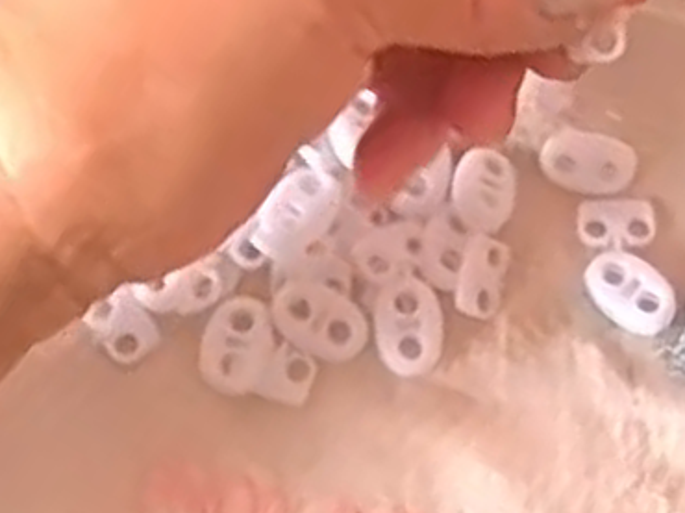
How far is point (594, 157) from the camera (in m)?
0.318
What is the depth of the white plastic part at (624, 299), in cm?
31.3
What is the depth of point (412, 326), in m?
0.303
